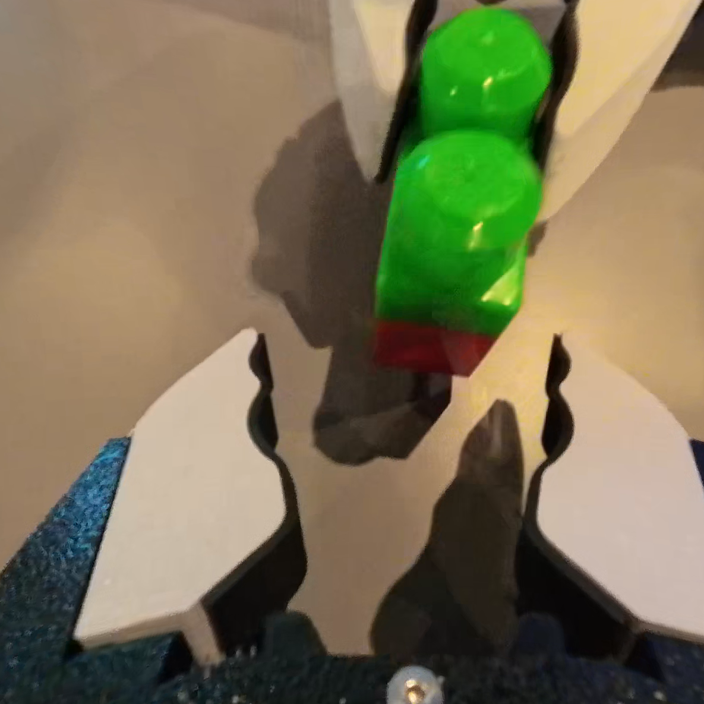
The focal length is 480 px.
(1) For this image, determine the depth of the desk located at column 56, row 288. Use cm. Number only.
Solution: 19.2
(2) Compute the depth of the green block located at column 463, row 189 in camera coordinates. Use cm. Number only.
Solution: 8.4
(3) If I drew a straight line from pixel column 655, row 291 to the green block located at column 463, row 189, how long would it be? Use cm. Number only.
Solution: 13.6
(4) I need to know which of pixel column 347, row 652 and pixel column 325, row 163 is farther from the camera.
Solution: pixel column 325, row 163
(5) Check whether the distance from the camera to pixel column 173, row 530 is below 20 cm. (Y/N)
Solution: Y
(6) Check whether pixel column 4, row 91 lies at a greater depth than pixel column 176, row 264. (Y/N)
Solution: Y
